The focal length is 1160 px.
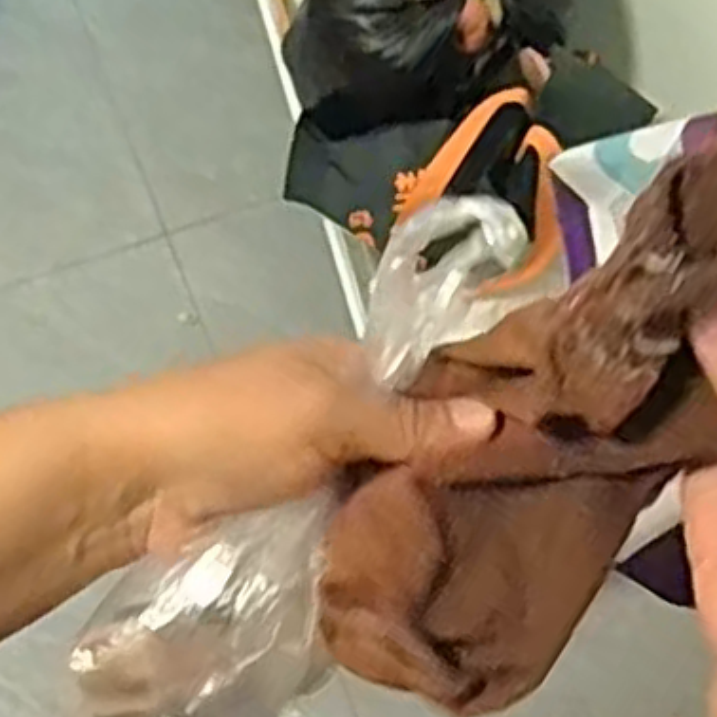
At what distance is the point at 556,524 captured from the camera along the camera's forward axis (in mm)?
345

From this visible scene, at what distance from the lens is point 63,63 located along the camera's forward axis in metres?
1.599

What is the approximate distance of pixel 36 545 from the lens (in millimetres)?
347

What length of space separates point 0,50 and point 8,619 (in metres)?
1.413

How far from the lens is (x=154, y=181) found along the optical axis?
158.7 centimetres

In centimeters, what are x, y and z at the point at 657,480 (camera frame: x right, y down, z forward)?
(8.6, 3.6, 34.7)

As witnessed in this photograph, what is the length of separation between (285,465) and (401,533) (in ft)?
0.129

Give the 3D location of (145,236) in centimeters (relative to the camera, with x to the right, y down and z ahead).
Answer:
(-29.1, -16.5, 156.8)

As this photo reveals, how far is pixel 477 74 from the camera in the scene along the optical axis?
4.055 feet

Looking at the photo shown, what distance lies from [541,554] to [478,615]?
25 millimetres

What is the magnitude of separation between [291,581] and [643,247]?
0.470 ft

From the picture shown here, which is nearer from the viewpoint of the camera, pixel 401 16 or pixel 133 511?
pixel 133 511

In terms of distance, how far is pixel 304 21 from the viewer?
1288 millimetres

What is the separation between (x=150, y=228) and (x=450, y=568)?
4.238 ft

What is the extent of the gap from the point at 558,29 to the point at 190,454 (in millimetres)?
1007

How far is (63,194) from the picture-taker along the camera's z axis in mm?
1583

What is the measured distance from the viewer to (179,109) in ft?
5.216

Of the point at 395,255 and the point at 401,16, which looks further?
the point at 401,16

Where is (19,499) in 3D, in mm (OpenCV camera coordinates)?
(-102, 43, 342)

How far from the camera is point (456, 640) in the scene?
338 millimetres
